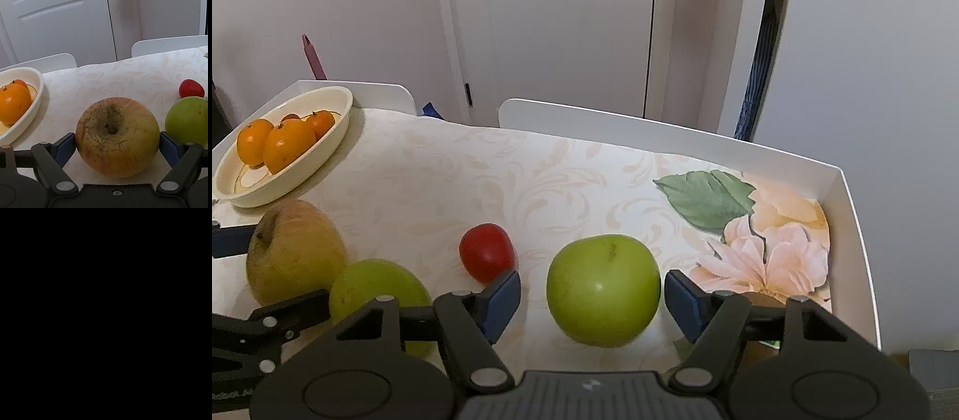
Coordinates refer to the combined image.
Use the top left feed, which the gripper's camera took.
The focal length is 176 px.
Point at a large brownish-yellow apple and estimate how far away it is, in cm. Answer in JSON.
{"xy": [117, 136], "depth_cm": 12.2}
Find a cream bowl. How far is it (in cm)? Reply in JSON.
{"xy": [32, 108], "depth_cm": 20.2}
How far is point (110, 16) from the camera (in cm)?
106.7
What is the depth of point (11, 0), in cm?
89.7
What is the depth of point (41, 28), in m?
1.06
